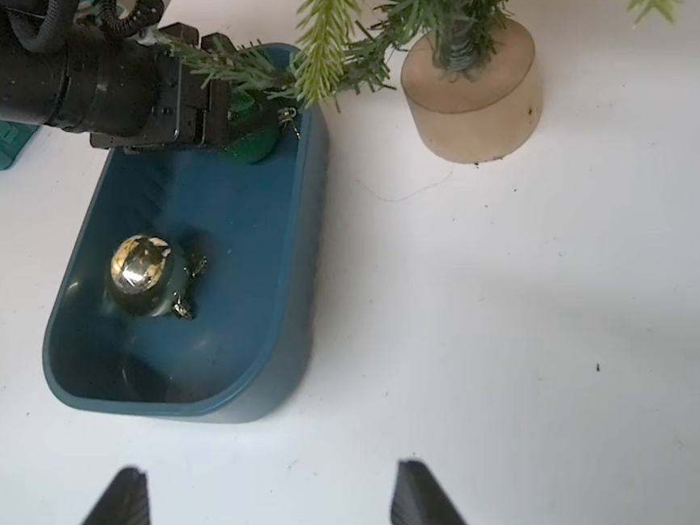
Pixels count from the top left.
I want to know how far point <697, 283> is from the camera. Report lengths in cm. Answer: approx. 30.1 cm
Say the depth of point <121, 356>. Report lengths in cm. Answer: approx. 38.0 cm
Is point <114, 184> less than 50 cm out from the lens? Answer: yes
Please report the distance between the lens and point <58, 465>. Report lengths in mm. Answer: approx. 364 mm
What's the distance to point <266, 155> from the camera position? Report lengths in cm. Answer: approx. 41.4 cm
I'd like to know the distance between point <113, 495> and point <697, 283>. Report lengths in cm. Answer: approx. 29.7 cm
